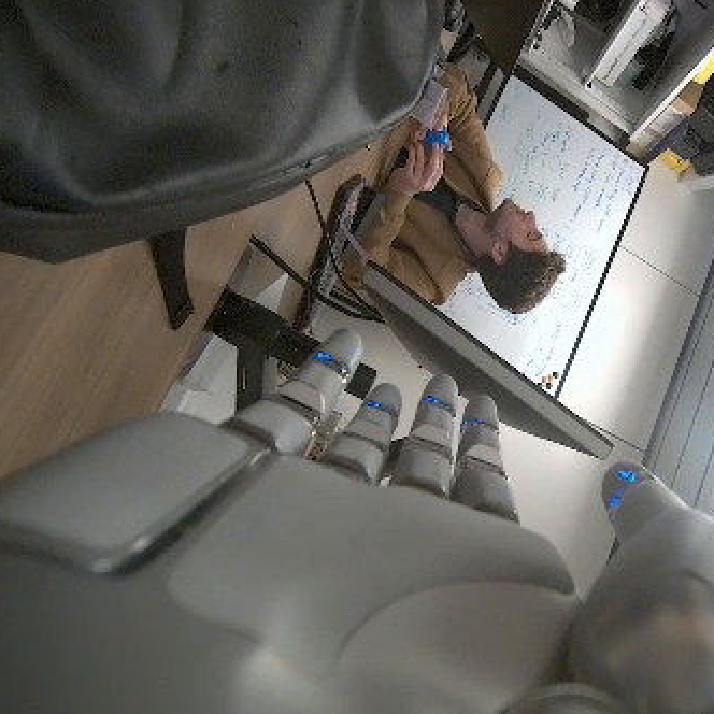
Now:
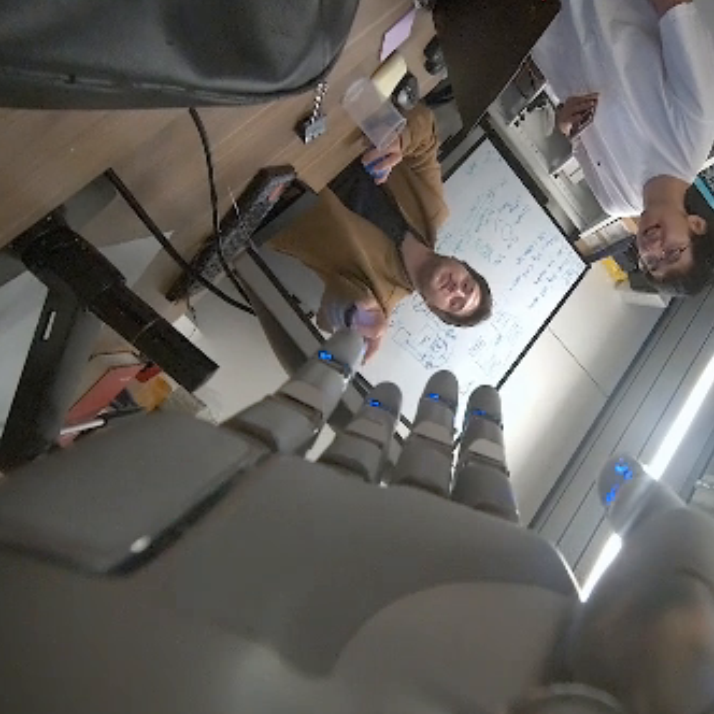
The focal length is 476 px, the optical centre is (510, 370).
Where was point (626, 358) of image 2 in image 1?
[709, 249]
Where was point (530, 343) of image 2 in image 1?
[606, 267]
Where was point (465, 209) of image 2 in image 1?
[509, 156]
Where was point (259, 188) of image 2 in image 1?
[342, 203]
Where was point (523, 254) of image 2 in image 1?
[577, 180]
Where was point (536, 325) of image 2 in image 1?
[608, 248]
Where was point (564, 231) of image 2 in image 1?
[612, 140]
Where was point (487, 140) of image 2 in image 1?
[512, 77]
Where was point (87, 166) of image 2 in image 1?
[240, 240]
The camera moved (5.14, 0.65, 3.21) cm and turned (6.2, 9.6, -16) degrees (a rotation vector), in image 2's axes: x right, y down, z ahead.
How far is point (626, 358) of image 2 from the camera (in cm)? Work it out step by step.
Match in image 1: (709, 249)
Lens distortion: small, but non-square pixels can throw off triangulation
Depth by eye ≈ 276.9 cm
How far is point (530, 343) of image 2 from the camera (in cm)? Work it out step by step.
Match in image 1: (606, 267)
Lens distortion: small, but non-square pixels can throw off triangulation
Depth by eye ≈ 227.1 cm
